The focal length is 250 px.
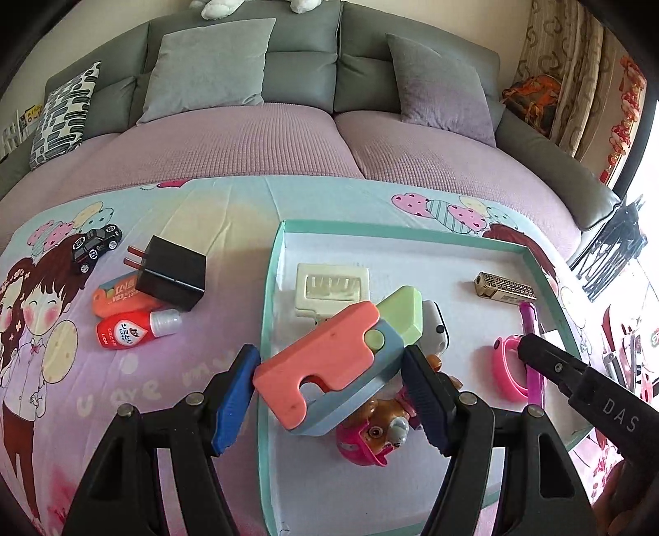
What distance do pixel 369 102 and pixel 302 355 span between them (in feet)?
2.916

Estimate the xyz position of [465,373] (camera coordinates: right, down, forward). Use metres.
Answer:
(0.107, 0.070, 0.168)

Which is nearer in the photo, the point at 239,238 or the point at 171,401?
the point at 171,401

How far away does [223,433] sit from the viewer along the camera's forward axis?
6.8 centimetres

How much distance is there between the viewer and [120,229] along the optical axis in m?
0.220

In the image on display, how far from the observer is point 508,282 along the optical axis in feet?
0.709

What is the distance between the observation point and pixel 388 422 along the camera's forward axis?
11.1cm

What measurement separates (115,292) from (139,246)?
0.074 meters

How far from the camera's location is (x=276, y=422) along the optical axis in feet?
0.450

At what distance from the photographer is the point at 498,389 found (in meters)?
0.160

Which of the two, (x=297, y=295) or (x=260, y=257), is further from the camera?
(x=260, y=257)

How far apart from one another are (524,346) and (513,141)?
3.554 ft

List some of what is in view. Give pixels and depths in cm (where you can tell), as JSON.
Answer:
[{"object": "black toy car", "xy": [96, 246]}, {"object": "orange pack", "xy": [120, 295], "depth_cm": 15.4}, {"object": "red bottle", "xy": [136, 330], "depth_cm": 14.4}, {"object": "teal-rimmed white tray", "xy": [270, 297], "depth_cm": 16.8}, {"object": "black charger", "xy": [171, 272], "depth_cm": 15.6}, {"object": "cream holder", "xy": [332, 289], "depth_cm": 17.3}]

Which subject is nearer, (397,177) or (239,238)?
(239,238)

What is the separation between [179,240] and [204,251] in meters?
0.035

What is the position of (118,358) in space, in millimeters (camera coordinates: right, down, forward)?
(-166, 59, 142)

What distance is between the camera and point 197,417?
0.218 feet

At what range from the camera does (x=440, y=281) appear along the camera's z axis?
22.3cm
